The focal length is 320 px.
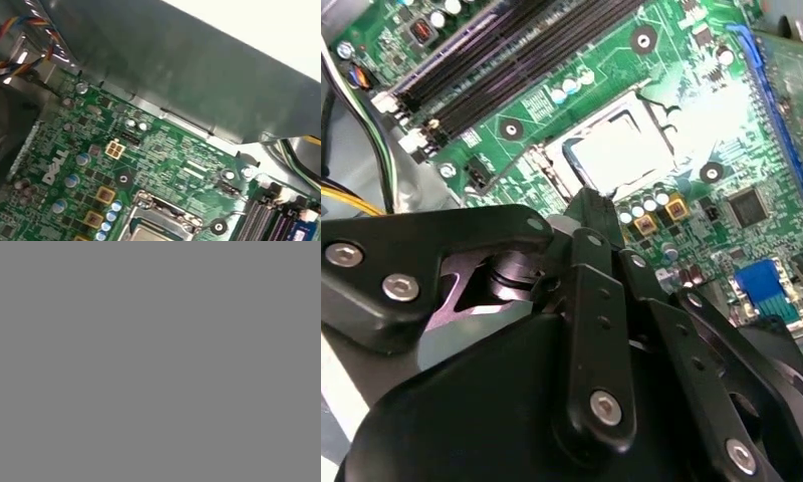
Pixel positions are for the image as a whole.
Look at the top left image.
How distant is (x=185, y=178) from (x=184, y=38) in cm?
13.7

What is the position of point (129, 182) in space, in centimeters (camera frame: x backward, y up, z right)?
(-21.9, -4.4, -2.2)

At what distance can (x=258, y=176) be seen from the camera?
22.8 cm

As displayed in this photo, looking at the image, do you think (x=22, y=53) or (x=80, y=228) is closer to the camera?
(x=22, y=53)

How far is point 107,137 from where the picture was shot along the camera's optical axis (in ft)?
0.731

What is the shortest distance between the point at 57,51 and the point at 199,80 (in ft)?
0.404

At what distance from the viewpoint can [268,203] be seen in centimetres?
21.2

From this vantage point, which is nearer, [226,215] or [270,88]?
[270,88]

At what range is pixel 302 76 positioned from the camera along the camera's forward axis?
9.0 centimetres

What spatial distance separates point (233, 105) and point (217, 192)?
97mm

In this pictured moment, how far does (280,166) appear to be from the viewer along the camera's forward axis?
0.780ft

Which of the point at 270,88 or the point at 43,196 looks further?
the point at 43,196

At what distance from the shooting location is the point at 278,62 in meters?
0.089

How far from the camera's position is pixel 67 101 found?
214mm

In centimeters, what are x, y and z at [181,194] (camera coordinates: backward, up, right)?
(-22.2, -5.3, 1.5)

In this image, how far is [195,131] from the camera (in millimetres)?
232

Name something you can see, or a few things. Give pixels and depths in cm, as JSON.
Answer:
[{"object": "big grey box", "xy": [217, 39], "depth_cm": 9.4}]

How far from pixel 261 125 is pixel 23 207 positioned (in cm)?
16.5
